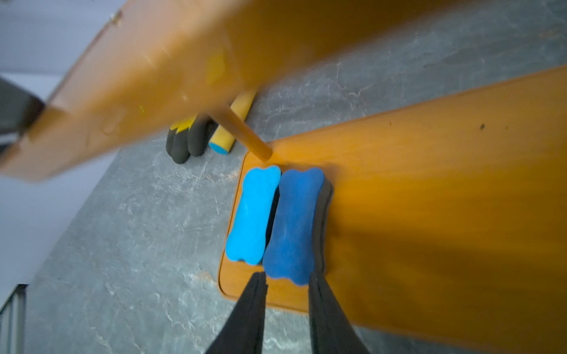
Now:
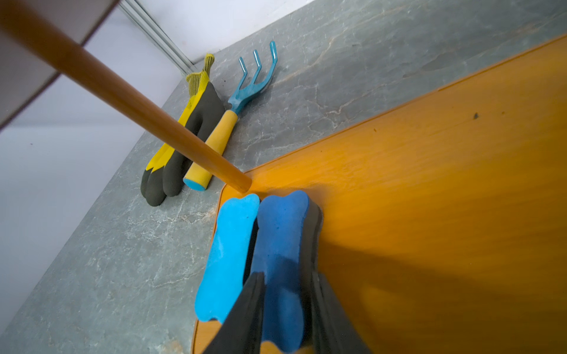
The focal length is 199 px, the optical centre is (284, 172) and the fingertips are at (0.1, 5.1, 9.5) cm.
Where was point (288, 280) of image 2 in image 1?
[303, 236]
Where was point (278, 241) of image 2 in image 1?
[297, 207]
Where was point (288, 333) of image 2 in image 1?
[302, 274]
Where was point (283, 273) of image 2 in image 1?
[300, 230]
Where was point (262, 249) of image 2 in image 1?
[282, 212]
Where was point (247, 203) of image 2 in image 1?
[269, 174]
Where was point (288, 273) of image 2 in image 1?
[304, 231]
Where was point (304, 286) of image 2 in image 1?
[315, 242]
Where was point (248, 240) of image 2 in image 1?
[270, 203]
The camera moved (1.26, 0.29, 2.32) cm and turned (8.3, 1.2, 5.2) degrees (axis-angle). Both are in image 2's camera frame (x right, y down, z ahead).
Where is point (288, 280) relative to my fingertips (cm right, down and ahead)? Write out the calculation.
Same point in image 1: (303, 236)
Lens distortion: small
Corrected for the turn = (303, 236) rotated by (-8.3, -1.2, -5.2) degrees = (307, 267)
Shift in x = 307 − 288 = 19 px
Pixels from centre = 307 − 284 = 23 px
Depth = (focal length × move right − pixels from centre × move ahead) / shift = (199 × 1.26 − 23 × 2.32) / 19 = (250.74 − 53.36) / 19 = 197.38 / 19 = 10.4 cm
Right of the camera ≈ 0.2 cm
Down from the camera ≈ 5.3 cm
From the fingertips = (right, down, depth) − fingertips = (0.2, 5.3, 10.4) − (0.1, 5.1, 9.5) = (0.1, 0.2, 0.9) cm
Between the fingers? maybe
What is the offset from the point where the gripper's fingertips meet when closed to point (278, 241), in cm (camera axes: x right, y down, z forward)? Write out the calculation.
Same point in image 1: (297, 207)
Lens distortion: small
Corrected for the turn = (297, 207) rotated by (-8.3, -1.2, -5.2) degrees = (298, 236)
Shift in x = 298 − 278 = 20 px
Pixels from centre = 298 − 284 = 14 px
Depth = (focal length × move right − pixels from centre × move ahead) / shift = (199 × 1.26 − 14 × 2.32) / 20 = (250.74 − 32.48) / 20 = 218.26 / 20 = 10.9 cm
Right of the camera ≈ -0.3 cm
Down from the camera ≈ 3.6 cm
From the fingertips = (right, down, depth) − fingertips = (-0.3, 3.6, 10.9) − (0.1, 5.1, 9.5) = (-0.4, -1.5, 1.4) cm
Between the fingers? no
